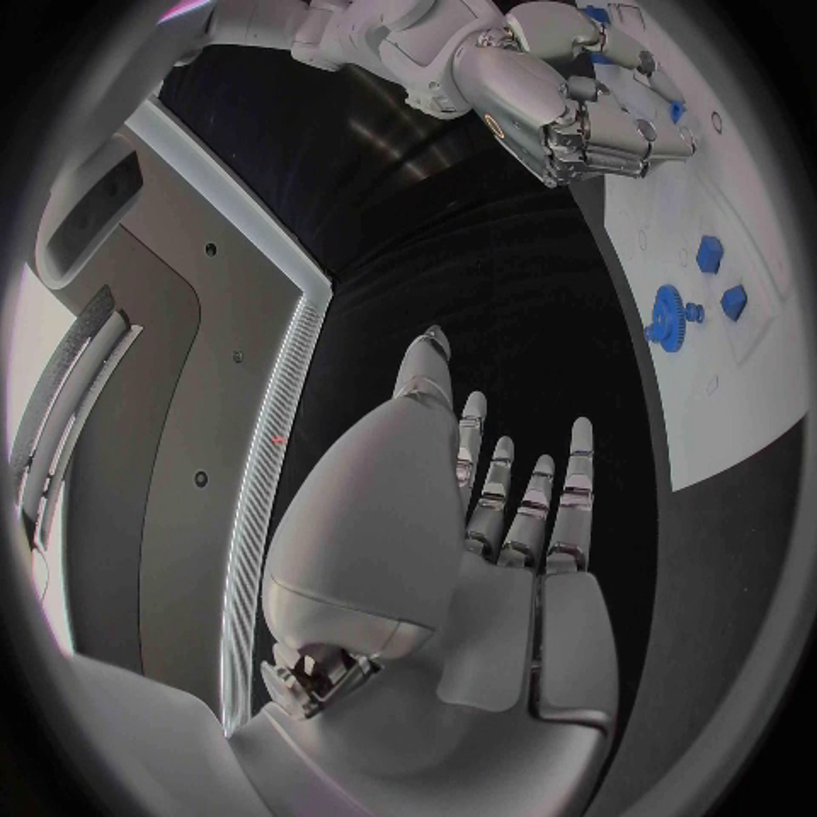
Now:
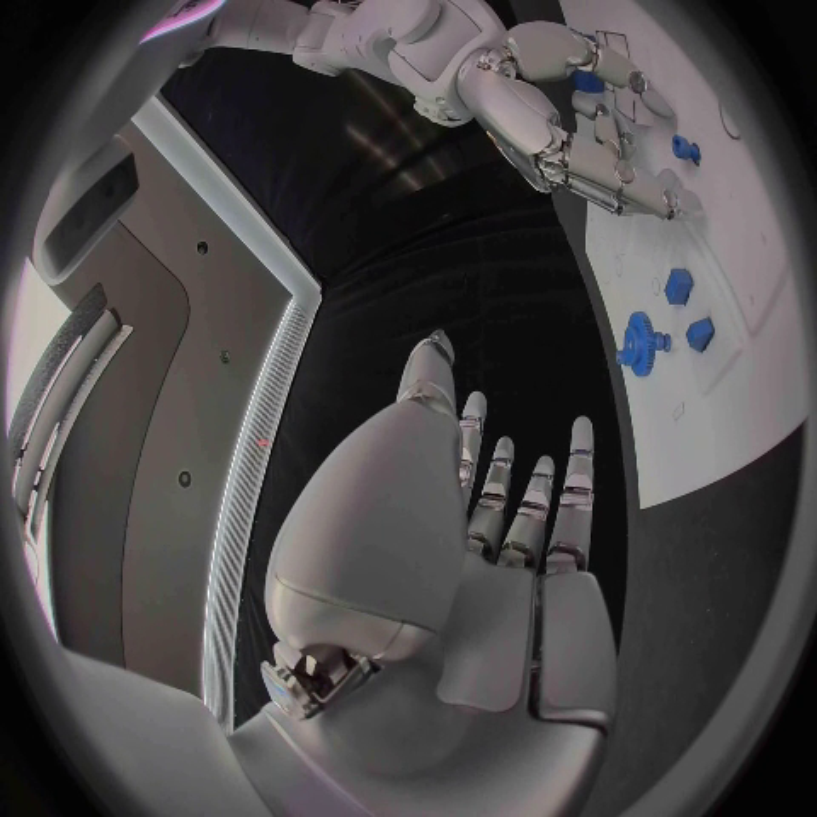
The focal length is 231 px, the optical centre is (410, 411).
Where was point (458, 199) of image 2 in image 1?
[468, 186]
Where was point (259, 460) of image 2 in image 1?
[274, 458]
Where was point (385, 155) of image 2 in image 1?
[389, 147]
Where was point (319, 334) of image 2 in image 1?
[331, 329]
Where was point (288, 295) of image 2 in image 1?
[298, 292]
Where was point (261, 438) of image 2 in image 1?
[276, 435]
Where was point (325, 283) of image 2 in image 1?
[336, 278]
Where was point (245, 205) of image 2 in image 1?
[252, 205]
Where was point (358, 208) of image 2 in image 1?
[366, 201]
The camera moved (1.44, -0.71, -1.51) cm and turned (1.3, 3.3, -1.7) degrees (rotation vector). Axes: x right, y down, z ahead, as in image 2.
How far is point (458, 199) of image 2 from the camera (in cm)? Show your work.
Match in image 1: (468, 186)
Lens distortion: too large to triangulate
Depth by eye ≈ 98.7 cm
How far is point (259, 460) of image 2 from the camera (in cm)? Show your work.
Match in image 1: (274, 458)
Lens distortion: too large to triangulate
Depth by eye ≈ 133.7 cm
